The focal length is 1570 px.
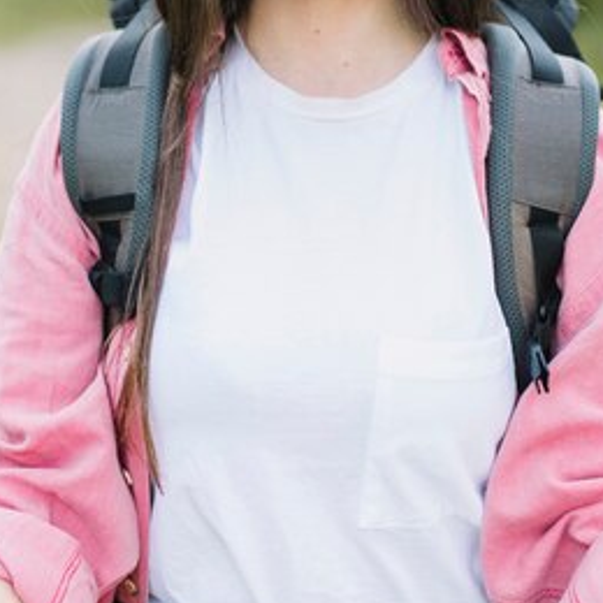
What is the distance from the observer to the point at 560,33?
173 centimetres

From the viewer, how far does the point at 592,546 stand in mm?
1496

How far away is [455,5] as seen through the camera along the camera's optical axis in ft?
5.40

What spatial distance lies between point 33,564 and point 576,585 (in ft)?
1.66

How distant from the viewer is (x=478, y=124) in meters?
1.58

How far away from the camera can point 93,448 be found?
153 cm

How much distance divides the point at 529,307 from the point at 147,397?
388 mm

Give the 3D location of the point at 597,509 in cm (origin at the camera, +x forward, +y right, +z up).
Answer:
(150, 28, -20)

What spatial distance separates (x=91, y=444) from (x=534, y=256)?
0.47 m

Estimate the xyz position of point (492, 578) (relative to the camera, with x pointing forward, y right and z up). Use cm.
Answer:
(156, 19, -27)

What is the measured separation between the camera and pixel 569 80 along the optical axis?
1.58 meters

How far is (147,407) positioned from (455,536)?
13.2 inches

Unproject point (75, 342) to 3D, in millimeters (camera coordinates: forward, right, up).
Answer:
(1557, -224, -40)

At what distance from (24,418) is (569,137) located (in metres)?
0.59

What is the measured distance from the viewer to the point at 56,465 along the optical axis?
1.54 meters

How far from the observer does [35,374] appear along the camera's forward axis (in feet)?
5.03

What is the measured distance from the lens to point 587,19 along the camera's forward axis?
6.73 feet

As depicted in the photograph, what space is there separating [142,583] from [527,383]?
0.45m
